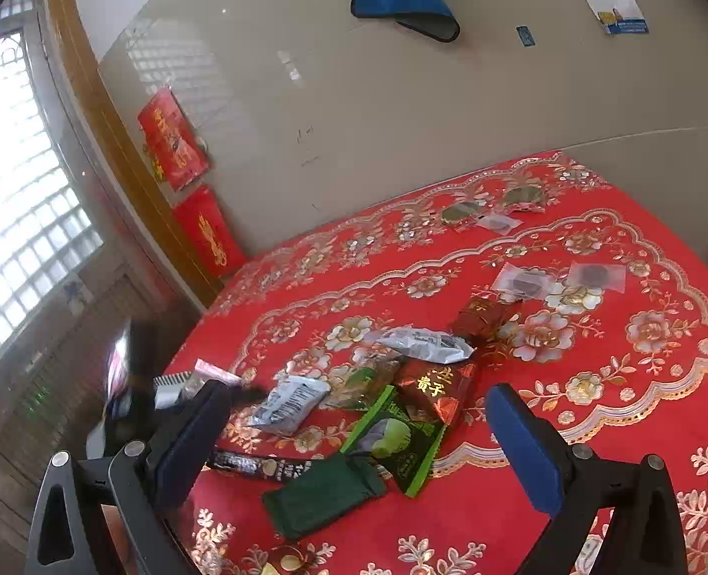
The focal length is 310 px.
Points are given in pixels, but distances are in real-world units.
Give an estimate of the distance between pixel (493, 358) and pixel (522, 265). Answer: About 5.2 in.
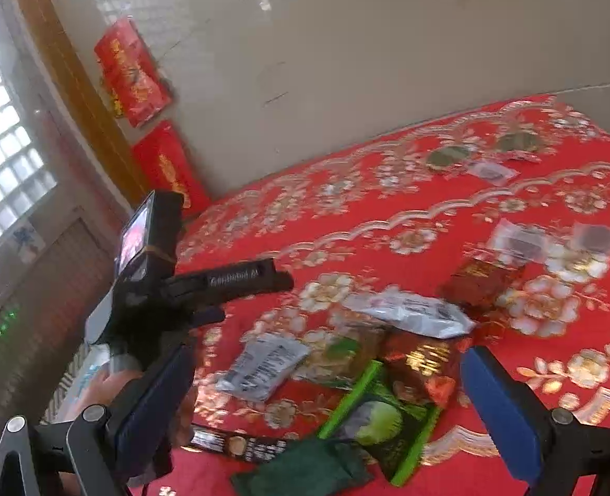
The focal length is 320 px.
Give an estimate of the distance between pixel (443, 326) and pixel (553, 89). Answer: About 24.1 in.
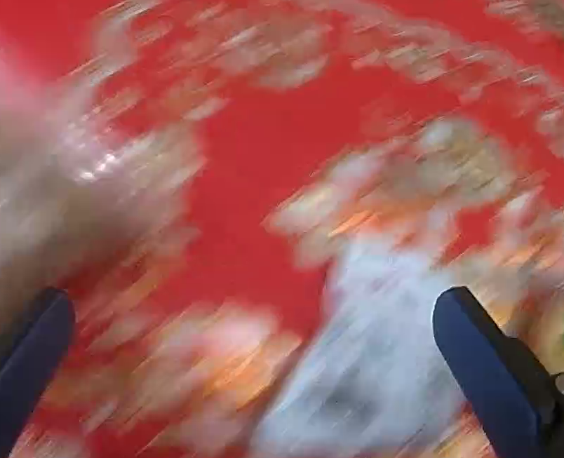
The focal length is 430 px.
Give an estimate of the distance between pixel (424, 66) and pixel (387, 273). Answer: About 5.1 in.
